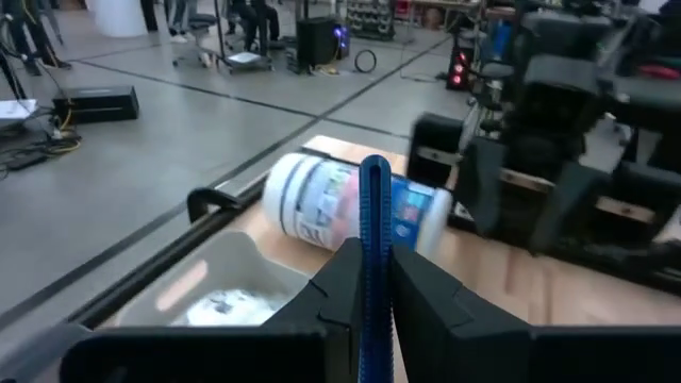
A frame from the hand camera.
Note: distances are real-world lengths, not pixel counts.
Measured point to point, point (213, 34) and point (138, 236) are 351cm apart.
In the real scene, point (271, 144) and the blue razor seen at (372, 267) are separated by 257cm, point to point.
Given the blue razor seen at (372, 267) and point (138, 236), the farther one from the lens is point (138, 236).
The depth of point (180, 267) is 31cm.
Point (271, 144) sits 257cm from the camera.
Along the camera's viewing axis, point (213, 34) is 432cm out.
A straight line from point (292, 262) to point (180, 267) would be 14cm long.
